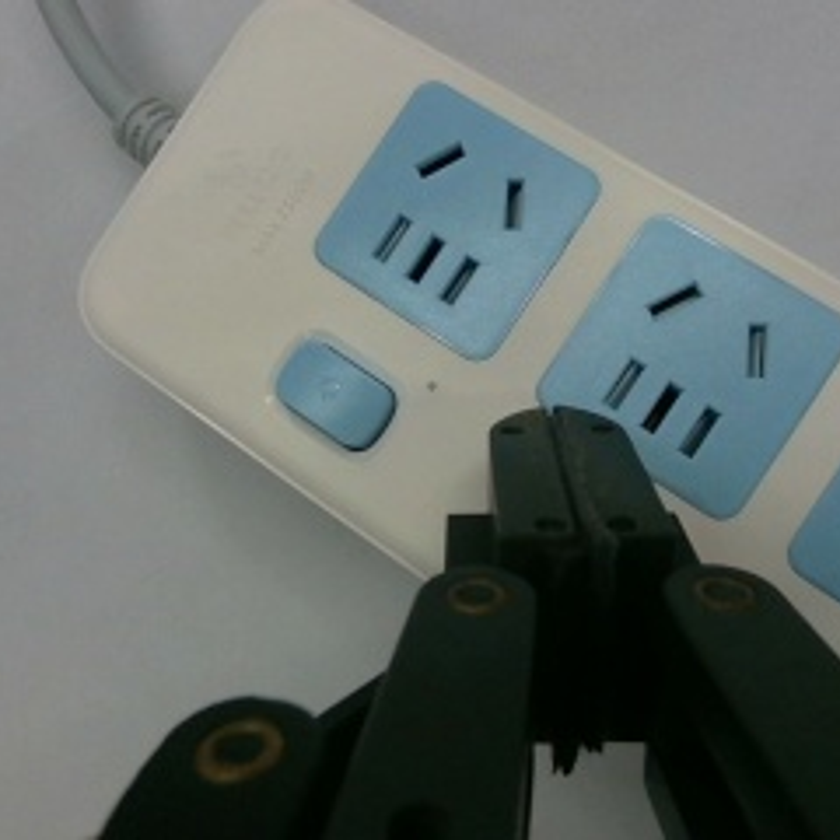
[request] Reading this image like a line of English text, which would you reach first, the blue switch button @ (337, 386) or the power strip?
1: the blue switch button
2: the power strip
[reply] 2
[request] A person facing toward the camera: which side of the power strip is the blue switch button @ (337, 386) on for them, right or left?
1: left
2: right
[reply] 1
